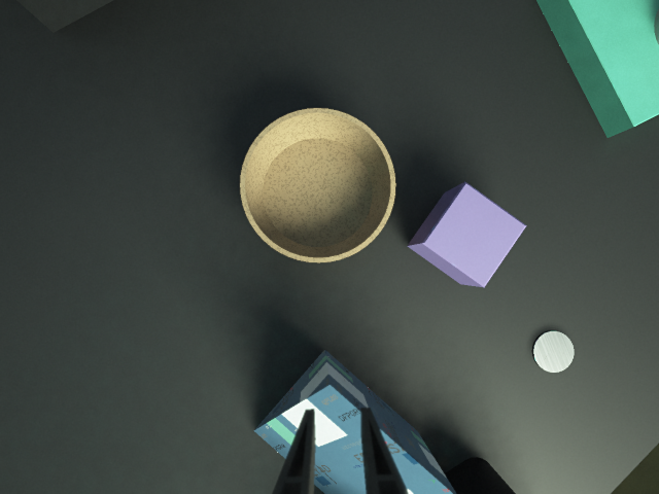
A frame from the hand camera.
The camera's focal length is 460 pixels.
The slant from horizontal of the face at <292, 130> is 74°.
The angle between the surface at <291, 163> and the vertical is 90°.
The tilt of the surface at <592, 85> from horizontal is 90°.
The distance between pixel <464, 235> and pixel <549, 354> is 9.3cm.
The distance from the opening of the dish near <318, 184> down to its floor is 2.3cm.
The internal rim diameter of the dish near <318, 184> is 7.1cm.
